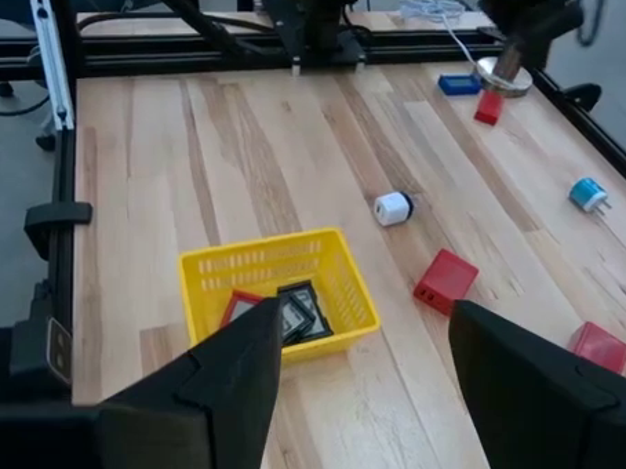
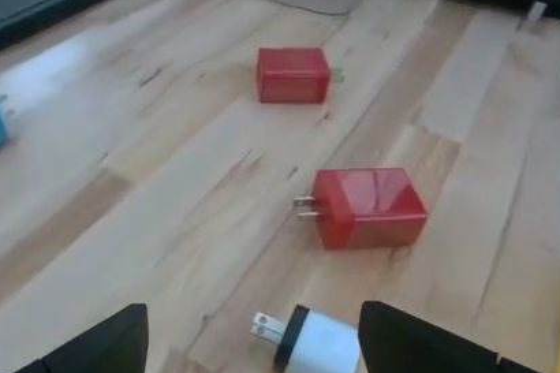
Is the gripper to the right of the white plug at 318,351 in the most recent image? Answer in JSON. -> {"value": false}
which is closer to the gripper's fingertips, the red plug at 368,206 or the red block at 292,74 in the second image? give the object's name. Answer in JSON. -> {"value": "red plug"}
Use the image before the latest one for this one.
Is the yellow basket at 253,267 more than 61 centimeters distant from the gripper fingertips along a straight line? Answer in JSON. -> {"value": false}
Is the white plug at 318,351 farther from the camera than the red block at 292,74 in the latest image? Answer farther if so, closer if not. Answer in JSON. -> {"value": "closer"}
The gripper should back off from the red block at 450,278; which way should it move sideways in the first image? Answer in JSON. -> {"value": "left"}
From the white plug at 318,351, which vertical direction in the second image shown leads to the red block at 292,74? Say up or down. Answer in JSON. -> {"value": "up"}
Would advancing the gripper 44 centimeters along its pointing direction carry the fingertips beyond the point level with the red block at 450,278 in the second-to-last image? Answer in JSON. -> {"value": true}
